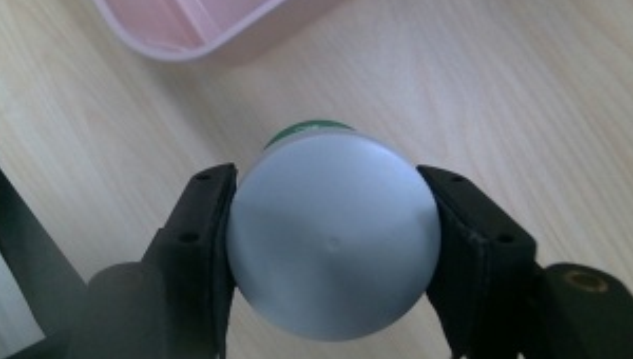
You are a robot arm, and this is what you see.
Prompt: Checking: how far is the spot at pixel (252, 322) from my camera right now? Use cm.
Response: About 30.4 centimeters

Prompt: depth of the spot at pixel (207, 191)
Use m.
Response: About 0.091 meters

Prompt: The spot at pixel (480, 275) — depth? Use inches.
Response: About 3.0 inches

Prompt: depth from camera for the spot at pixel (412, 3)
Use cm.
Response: About 26.9 centimeters

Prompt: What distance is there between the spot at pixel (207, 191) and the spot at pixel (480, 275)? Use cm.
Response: About 5.2 centimeters

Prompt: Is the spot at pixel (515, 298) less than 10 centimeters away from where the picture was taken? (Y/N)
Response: Y

